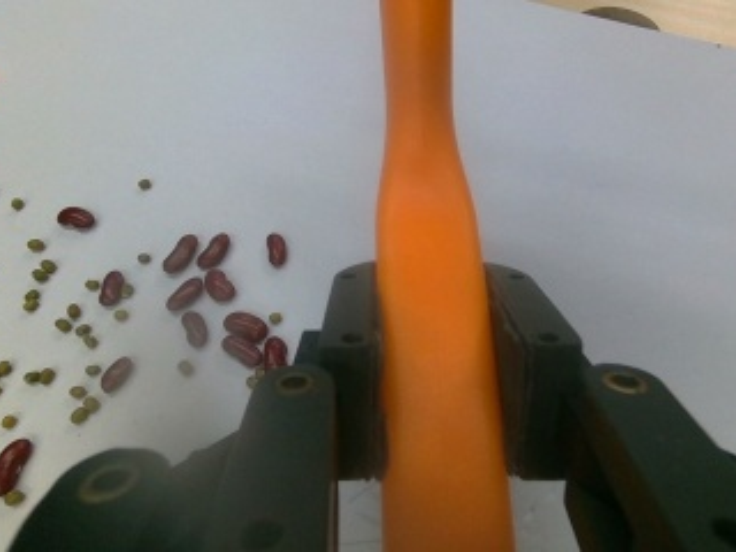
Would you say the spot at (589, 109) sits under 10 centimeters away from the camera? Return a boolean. False
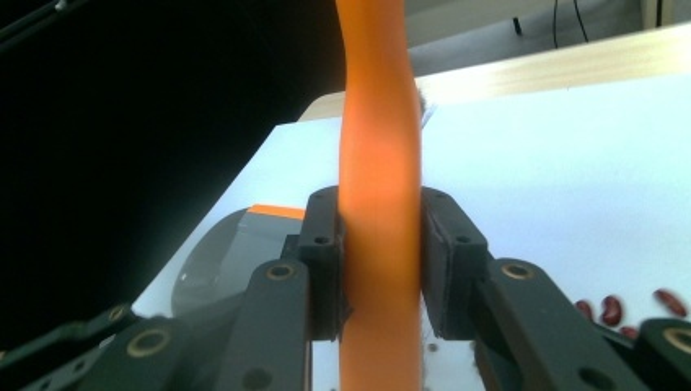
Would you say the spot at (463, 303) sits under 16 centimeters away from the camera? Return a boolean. True
